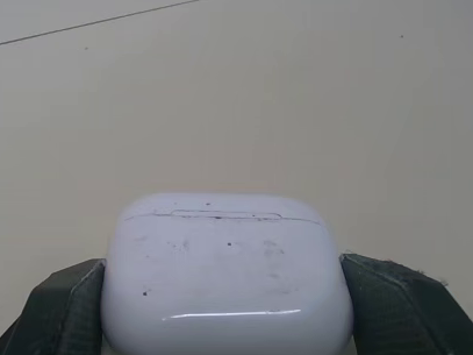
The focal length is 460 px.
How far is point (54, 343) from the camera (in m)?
0.065
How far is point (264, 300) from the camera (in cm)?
8.4
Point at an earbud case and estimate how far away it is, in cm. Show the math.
Position in the image: (228, 286)
Endpoints: (104, 282), (348, 289)
Size in the image = sqrt((348 - 104)^2 + (289 - 282)^2) = 244 px
Physical size ≈ 4.8 cm
Depth = focal length * physical size / size in the image = 460 * 4.8 / 244 = 9.0 cm
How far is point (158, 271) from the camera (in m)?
0.088
